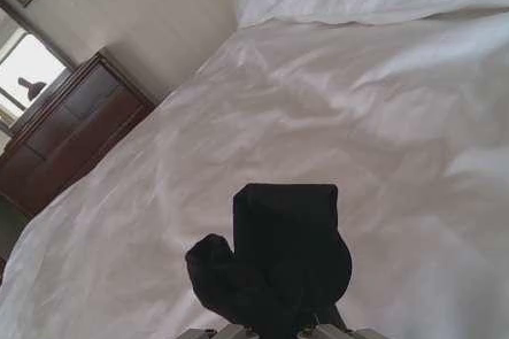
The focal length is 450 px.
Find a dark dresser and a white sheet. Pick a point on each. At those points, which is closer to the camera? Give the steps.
Dark dresser: pixel (95, 107), depth ≈ 285.3 cm
White sheet: pixel (465, 136), depth ≈ 36.2 cm
Depths: 36.2 < 285.3
Answer: white sheet
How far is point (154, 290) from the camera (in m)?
0.583
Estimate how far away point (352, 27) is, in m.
0.759
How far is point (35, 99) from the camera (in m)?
3.123
